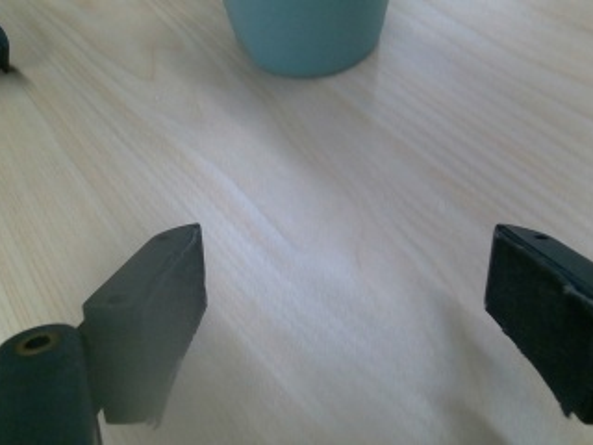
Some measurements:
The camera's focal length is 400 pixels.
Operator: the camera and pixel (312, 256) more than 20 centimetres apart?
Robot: no
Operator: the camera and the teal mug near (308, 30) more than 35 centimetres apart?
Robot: no
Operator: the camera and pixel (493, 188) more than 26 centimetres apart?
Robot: no
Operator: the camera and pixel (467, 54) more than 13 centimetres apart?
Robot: yes
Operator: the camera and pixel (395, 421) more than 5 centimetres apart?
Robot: yes
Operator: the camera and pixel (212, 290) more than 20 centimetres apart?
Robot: no
